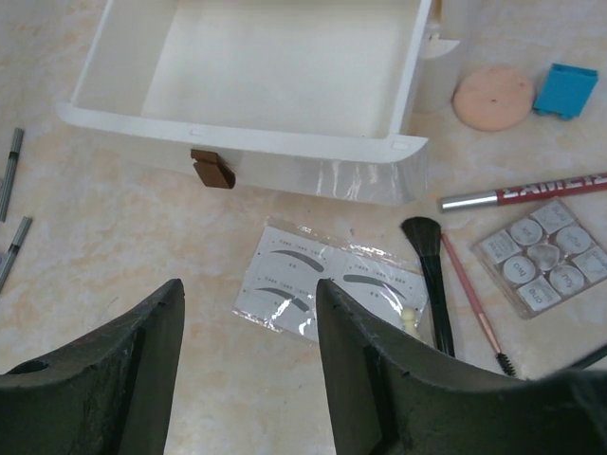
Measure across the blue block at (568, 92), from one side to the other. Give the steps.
Physical size ≈ 3.2 cm
Opposite edges: (545, 82), (586, 101)
Size in pixels = √((586 - 545)² + (101 - 82)²) = 45 px
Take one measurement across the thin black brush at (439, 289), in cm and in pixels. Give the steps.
Physical size ≈ 9.2 cm
Opposite edges: (418, 217), (452, 333)
Size in pixels = √((452 - 418)² + (333 - 217)²) = 121 px
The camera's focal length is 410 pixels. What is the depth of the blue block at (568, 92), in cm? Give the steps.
Distance = focal length × physical size / size in pixels = 410 × 3.2 / 45 = 29.2 cm
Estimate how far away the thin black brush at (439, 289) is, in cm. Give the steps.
Distance = focal length × physical size / size in pixels = 410 × 9.2 / 121 = 31.2 cm
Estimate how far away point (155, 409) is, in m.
0.103
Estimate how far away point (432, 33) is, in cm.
29.5
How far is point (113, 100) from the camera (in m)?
0.333
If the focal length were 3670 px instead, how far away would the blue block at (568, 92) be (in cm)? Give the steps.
Distance = focal length × physical size / size in pixels = 3670 × 3.2 / 45 = 261.0 cm
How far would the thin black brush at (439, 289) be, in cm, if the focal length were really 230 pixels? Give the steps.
Distance = focal length × physical size / size in pixels = 230 × 9.2 / 121 = 17.5 cm
